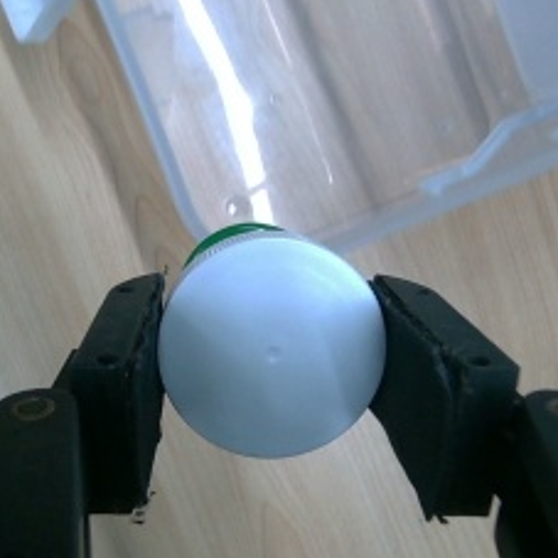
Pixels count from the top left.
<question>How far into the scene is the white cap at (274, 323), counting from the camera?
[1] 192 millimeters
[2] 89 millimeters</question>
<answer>[2]</answer>
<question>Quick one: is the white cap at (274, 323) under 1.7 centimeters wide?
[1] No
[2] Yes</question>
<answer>[1]</answer>
